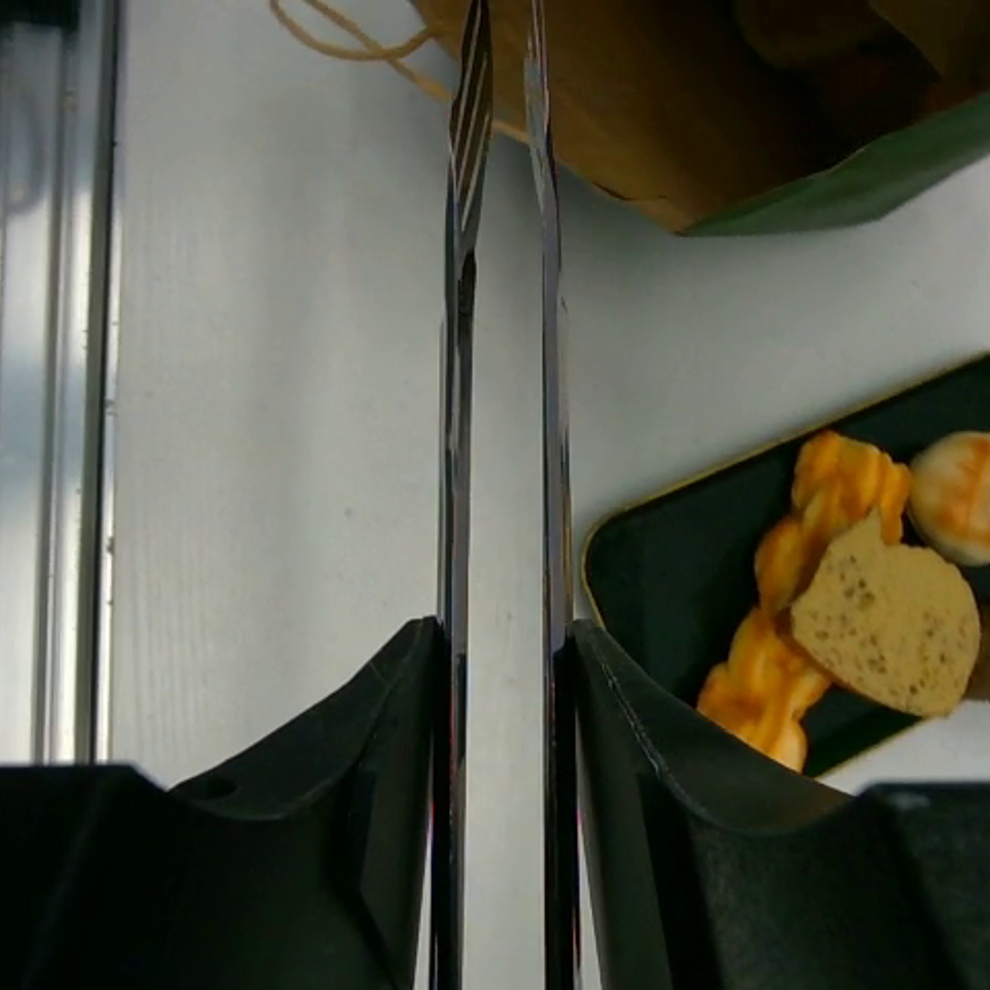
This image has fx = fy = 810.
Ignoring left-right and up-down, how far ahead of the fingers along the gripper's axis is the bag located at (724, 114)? Approx. 32.2 centimetres.
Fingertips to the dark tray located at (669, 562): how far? Estimated at 31.6 centimetres.
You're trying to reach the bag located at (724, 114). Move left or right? The answer is right.
